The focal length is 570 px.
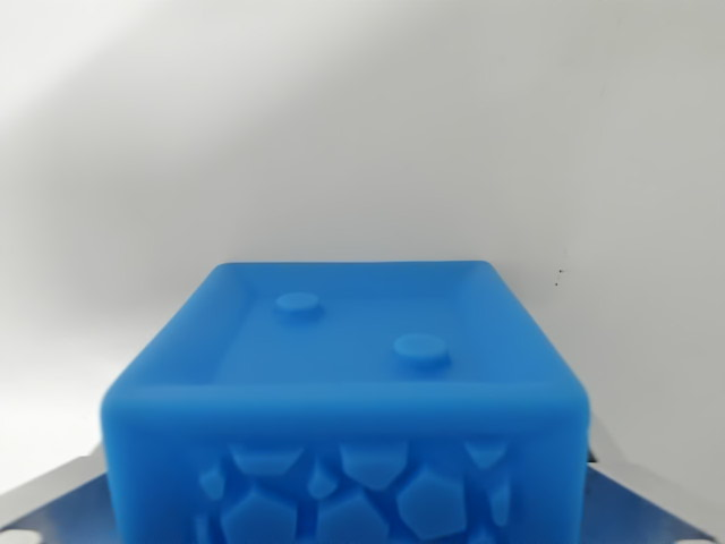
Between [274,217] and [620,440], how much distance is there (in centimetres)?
8.6

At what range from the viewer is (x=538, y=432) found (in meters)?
0.067

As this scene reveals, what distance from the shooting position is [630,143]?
0.104m

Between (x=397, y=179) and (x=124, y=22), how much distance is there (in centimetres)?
5.4

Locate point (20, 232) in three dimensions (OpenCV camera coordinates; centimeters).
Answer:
(-6.6, -0.8, 10.9)

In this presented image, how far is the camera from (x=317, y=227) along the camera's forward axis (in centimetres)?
10.9

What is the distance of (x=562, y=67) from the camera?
0.100 meters

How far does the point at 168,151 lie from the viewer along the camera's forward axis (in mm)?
105

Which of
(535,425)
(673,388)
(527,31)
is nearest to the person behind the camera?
(535,425)

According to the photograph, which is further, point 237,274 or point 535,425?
point 237,274

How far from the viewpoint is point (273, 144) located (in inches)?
4.11

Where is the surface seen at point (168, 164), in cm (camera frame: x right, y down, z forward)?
(-3.7, -2.0, 10.6)

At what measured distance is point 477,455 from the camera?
68 mm

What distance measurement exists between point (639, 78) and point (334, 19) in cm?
5.4

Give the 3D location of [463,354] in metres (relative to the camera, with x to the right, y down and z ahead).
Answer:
(0.013, 0.011, 0.078)

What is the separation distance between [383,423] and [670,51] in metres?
0.082

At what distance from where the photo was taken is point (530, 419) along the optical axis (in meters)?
0.067

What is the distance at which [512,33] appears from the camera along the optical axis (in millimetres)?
99

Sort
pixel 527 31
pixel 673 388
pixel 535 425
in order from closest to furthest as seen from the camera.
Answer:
pixel 535 425, pixel 527 31, pixel 673 388

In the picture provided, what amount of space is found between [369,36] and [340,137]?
1.8 cm

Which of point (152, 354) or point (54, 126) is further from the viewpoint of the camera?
point (54, 126)

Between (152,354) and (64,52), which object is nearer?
(152,354)
